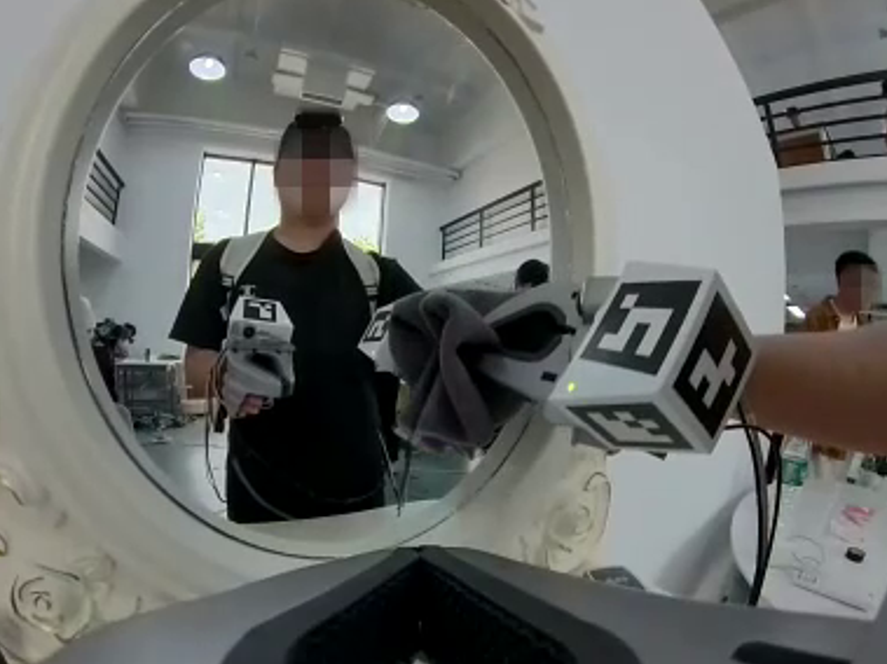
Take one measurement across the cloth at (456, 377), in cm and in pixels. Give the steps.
Physical size ≈ 12.9 cm
Edge pixels: (447, 291), (464, 449)
Apparent size = √((464 - 447)² + (449 - 291)²) = 159 px
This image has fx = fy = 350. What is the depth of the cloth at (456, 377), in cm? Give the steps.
Depth = focal length · physical size / apparent size = 350 · 12.9 / 159 = 28.4 cm
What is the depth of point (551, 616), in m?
0.064
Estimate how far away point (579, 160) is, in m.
0.327
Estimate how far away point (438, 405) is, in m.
0.278
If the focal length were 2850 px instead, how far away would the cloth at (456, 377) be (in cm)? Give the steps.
Depth = focal length · physical size / apparent size = 2850 · 12.9 / 159 = 231.2 cm
